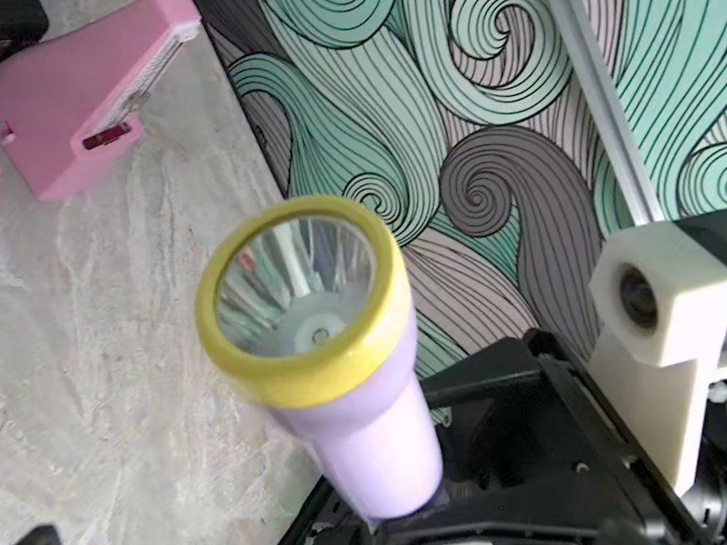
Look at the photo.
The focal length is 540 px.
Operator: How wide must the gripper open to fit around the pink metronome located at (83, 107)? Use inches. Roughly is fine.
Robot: approximately 4 inches
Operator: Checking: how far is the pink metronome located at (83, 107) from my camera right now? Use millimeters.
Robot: approximately 428 millimeters
